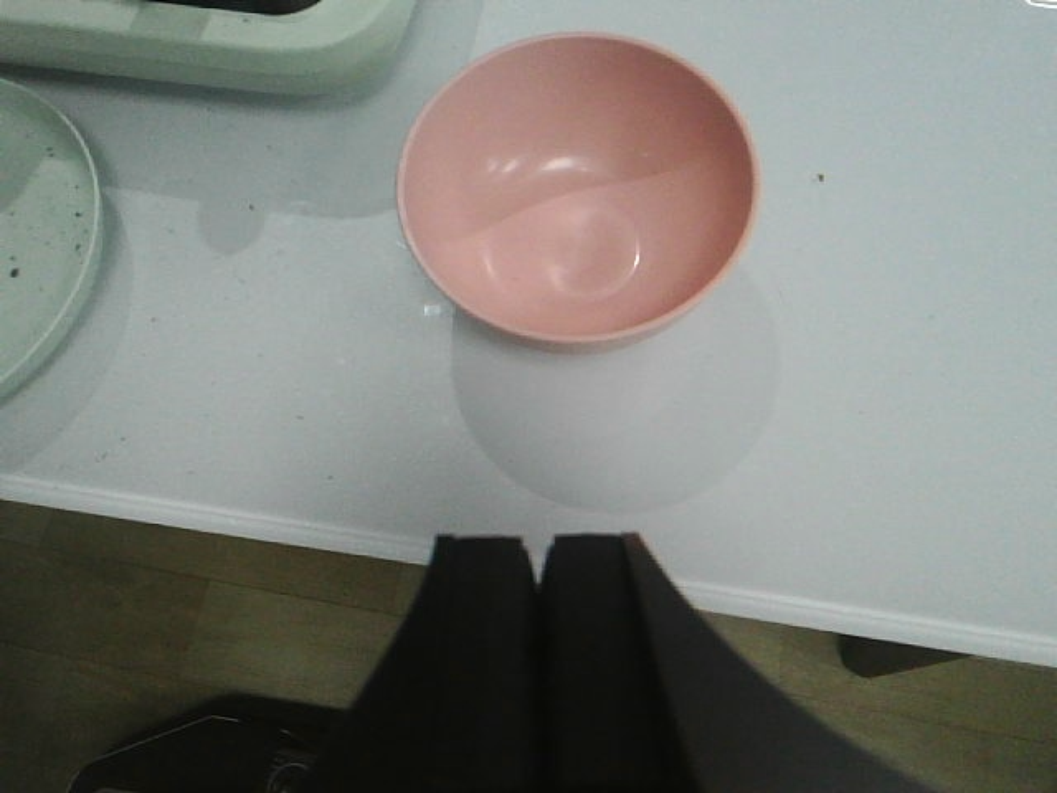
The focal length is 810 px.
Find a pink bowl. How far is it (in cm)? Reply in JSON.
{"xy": [578, 177], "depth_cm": 35.7}
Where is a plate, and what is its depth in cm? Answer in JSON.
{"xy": [50, 180], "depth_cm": 37.3}
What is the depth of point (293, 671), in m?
1.03
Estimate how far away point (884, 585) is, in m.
0.30
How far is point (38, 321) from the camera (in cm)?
34.7
